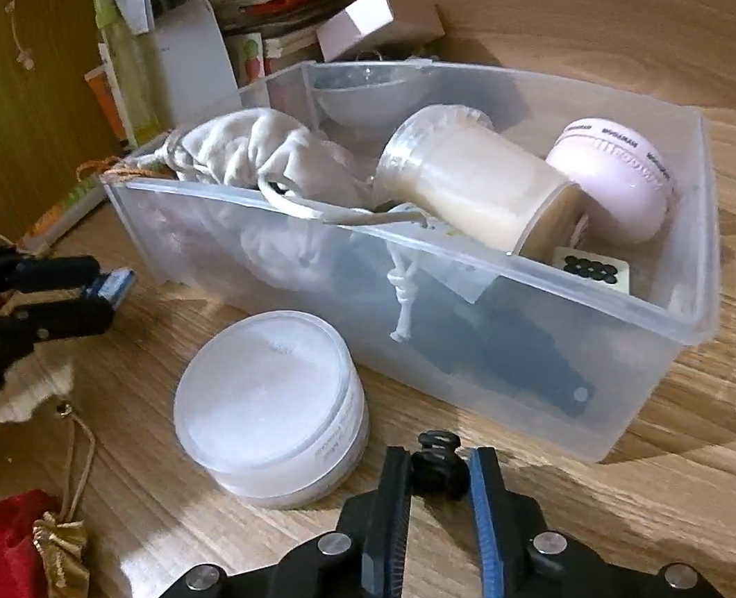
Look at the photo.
Relative to the camera, point (687, 55) sits at a depth of 20.2 centimeters.
A straight line from point (616, 344) to point (609, 324) would be 0.6 centimeters long.
The distance from the camera to point (560, 148) is 16.3 centimeters.
Relative to the camera, point (348, 423) sits at a depth of 12.4 centimeters.
